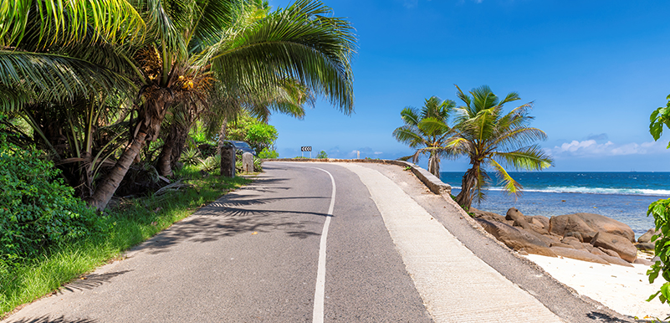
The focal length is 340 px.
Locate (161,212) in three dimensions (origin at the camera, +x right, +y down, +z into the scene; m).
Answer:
(-4.34, 1.29, 8.42)

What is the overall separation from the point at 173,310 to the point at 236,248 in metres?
2.23

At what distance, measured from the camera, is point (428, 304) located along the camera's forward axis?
386 cm

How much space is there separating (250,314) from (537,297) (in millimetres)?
3419

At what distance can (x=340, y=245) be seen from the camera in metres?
6.10

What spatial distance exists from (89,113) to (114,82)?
202 centimetres

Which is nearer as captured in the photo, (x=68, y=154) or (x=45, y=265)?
(x=45, y=265)

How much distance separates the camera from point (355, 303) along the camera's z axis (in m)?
3.84

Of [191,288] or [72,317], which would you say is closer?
[72,317]

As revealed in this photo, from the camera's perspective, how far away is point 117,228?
21.5 ft

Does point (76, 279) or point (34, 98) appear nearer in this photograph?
point (76, 279)

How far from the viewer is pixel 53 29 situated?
578cm

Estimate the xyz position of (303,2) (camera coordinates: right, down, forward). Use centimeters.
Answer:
(-75, -376, 799)

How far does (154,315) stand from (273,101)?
1455 cm

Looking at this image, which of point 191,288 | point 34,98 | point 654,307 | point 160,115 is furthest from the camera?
point 160,115

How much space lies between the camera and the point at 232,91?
374 inches

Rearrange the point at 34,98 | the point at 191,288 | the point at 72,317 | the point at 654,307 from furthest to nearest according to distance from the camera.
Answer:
the point at 34,98, the point at 654,307, the point at 191,288, the point at 72,317

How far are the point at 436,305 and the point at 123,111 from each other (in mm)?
11222

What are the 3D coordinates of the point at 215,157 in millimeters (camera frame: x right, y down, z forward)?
(-6280, -192, 17651)

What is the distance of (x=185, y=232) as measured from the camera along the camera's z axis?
23.0 feet

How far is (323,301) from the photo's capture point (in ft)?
12.7

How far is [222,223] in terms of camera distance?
7891 mm

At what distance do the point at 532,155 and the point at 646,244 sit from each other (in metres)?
6.10
